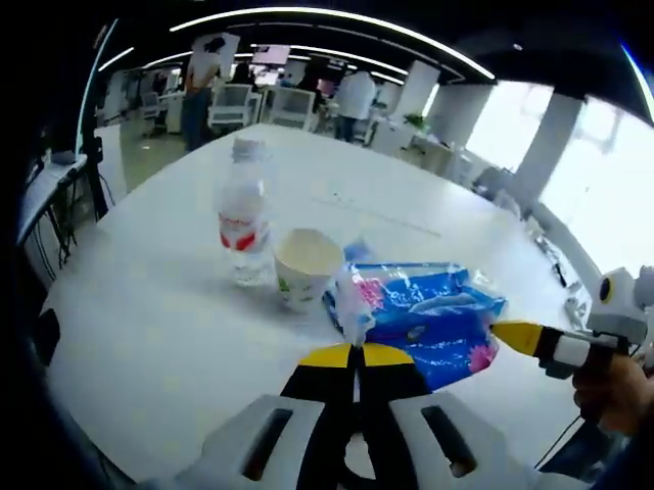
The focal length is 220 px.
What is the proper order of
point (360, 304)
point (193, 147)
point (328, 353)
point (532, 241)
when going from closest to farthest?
point (328, 353), point (360, 304), point (532, 241), point (193, 147)

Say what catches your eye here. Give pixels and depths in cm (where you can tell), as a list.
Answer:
- white table (153, 306)
- paper cup (305, 265): 20.1 cm
- thin paper strip (378, 214): 47.7 cm
- blue tissue packet (424, 316): 12.4 cm
- water bottle (245, 219)

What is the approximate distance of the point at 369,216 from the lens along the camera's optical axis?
0.46 metres

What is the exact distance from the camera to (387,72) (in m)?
3.92

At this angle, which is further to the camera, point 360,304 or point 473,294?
point 473,294

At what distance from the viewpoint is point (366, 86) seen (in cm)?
193.2

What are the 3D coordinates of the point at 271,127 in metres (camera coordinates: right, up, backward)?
(-0.358, 0.583, -0.843)

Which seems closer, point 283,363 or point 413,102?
point 283,363

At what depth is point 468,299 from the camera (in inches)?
5.79

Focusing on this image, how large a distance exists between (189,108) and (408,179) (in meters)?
3.26

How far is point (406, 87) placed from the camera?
388.1 cm

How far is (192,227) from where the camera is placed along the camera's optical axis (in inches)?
11.31

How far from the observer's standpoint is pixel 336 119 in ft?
7.68

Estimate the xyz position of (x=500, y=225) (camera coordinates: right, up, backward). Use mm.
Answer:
(672, 121, -787)

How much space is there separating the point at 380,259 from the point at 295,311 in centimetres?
17.6

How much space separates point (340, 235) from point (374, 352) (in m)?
0.30

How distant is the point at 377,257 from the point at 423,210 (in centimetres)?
29.4

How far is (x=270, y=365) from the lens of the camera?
0.622ft
